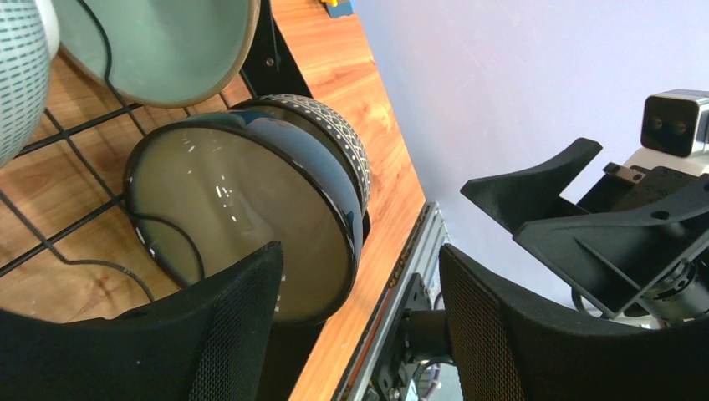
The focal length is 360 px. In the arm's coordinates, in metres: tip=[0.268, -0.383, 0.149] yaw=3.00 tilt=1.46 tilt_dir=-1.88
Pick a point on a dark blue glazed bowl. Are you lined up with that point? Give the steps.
Dark blue glazed bowl: pixel (237, 184)
Where the gripper would land if lowered vertically: (163, 289)
Error right in the image: about -0.017 m, ignoring height (the point only appears right of the landing spot because of the viewpoint)
Error up in the image: about 0.043 m
Image right, in the arm's axes = (cos(yaw), sin(yaw)) = (cos(3.00), sin(3.00)) = (-0.990, 0.141)
Image up, in the arm's axes = (-sin(yaw), cos(yaw)) = (-0.141, -0.990)
Move = error right * image right + error up * image up = -0.017 * (-0.990, 0.141) + 0.043 * (-0.141, -0.990) = (0.011, -0.045) m
Goal = tip + move = (0.268, -0.383) + (0.011, -0.045) = (0.279, -0.428) m
Distance to move = sqrt(0.011^2 + (-0.045)^2) = 0.046 m
Lined up (within 0.02 m)? 0.046 >= 0.02, so no
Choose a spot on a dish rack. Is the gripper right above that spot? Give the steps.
Dish rack: pixel (63, 213)
Where the gripper would land if lowered vertically: (163, 289)
Error right in the image: about -0.063 m
Error up in the image: about 0.023 m
Image right, in the arm's axes = (cos(yaw), sin(yaw)) = (cos(3.00), sin(3.00)) = (-0.990, 0.141)
Image up, in the arm's axes = (-sin(yaw), cos(yaw)) = (-0.141, -0.990)
Move = error right * image right + error up * image up = -0.063 * (-0.990, 0.141) + 0.023 * (-0.141, -0.990) = (0.059, -0.032) m
Goal = tip + move = (0.268, -0.383) + (0.059, -0.032) = (0.327, -0.415) m
Distance to move = sqrt(0.059^2 + (-0.032)^2) = 0.067 m
Lined up (within 0.02 m)? 0.067 >= 0.02, so no
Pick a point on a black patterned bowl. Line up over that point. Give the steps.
Black patterned bowl: pixel (296, 109)
Where the gripper would land if lowered vertically: (163, 289)
Error right in the image: about -0.012 m, ignoring height (the point only appears right of the landing spot because of the viewpoint)
Error up in the image: about 0.085 m
Image right, in the arm's axes = (cos(yaw), sin(yaw)) = (cos(3.00), sin(3.00)) = (-0.990, 0.141)
Image up, in the arm's axes = (-sin(yaw), cos(yaw)) = (-0.141, -0.990)
Move = error right * image right + error up * image up = -0.012 * (-0.990, 0.141) + 0.085 * (-0.141, -0.990) = (0.000, -0.086) m
Goal = tip + move = (0.268, -0.383) + (0.000, -0.086) = (0.268, -0.469) m
Distance to move = sqrt(0.000^2 + (-0.086)^2) = 0.086 m
Lined up already (within 0.02 m)? 0.086 >= 0.02, so no
